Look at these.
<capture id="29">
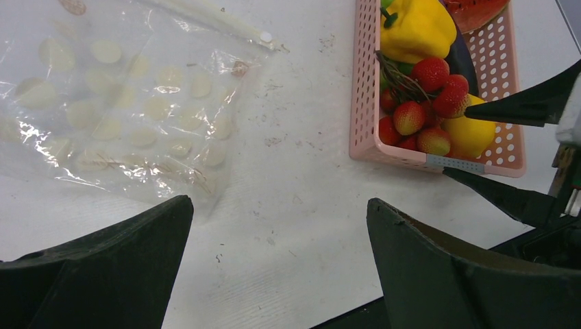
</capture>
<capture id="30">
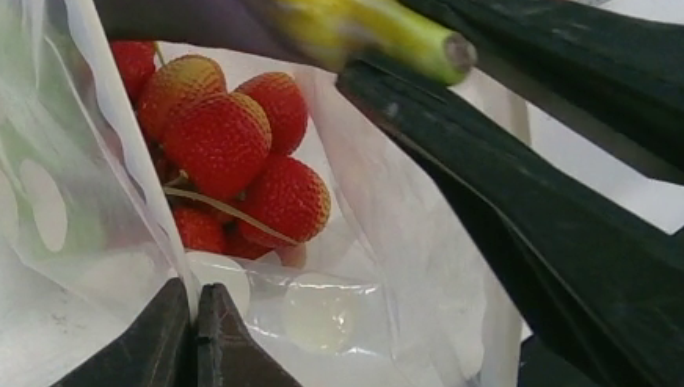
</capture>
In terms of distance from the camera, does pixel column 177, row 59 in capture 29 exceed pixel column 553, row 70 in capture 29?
No

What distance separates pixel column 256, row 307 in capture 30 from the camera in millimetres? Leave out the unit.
271

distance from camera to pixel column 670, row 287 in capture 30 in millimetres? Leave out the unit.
99

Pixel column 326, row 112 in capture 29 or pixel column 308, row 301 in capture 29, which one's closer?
pixel column 308, row 301 in capture 29

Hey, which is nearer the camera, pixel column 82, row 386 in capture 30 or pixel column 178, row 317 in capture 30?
pixel column 82, row 386 in capture 30

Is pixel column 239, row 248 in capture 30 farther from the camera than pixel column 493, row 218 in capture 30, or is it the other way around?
pixel column 239, row 248 in capture 30

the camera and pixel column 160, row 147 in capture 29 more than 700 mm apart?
No

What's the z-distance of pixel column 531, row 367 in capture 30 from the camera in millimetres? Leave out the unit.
444

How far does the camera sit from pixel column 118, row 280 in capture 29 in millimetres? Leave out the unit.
87

